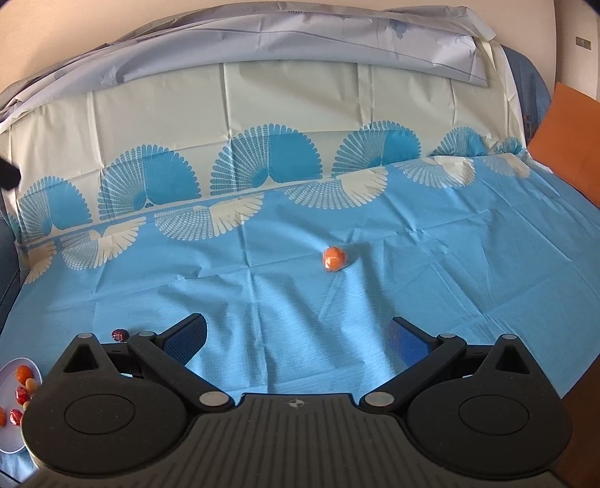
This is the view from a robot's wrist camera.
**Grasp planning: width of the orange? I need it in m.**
0.039m

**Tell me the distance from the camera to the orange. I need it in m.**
0.441m

